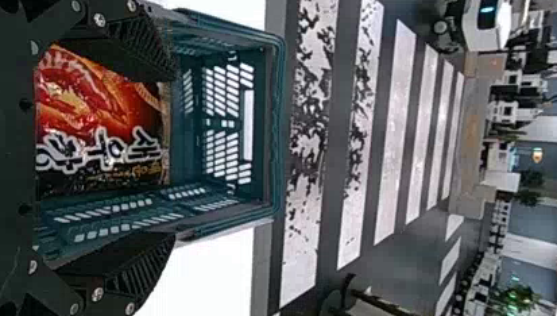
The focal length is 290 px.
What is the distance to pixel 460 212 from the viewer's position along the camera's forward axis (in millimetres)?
5547

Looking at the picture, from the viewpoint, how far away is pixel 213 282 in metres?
0.507

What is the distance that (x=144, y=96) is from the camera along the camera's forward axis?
34.9 centimetres

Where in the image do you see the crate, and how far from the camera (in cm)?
(277,131), 34.1 cm

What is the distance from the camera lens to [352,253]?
2653 mm

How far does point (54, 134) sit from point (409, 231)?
13.778 feet

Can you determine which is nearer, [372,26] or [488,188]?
[372,26]

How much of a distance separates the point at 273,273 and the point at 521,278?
566.13 inches

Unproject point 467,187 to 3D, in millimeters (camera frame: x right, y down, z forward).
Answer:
(4012, 618, 6141)

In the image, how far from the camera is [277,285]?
6.139 ft

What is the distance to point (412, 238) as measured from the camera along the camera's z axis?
4.015 m

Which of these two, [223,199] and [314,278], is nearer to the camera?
[223,199]

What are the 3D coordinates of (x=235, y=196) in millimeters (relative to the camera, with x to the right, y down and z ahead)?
(-57, 51, 388)

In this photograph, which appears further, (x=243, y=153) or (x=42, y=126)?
(x=243, y=153)

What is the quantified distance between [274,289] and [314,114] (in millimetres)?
1161

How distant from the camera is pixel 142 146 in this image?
355 mm

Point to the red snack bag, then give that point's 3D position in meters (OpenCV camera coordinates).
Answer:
(96, 120), at (-0.196, -0.040, 0.315)

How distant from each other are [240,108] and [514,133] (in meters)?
10.060

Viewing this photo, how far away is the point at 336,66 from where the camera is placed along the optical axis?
81.03 inches
